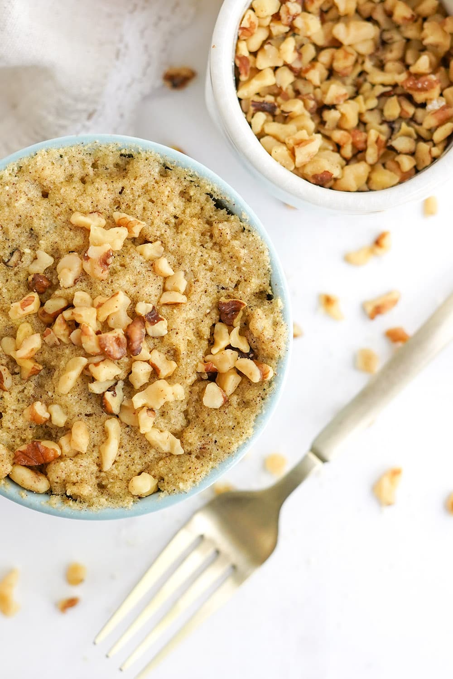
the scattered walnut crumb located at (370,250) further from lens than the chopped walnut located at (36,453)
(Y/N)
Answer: Y
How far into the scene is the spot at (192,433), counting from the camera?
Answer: 265 millimetres
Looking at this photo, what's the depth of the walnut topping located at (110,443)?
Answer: 260 millimetres
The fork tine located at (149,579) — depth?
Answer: 317 millimetres
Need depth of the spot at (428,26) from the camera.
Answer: 306 millimetres
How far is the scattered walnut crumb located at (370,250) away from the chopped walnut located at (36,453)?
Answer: 132 millimetres
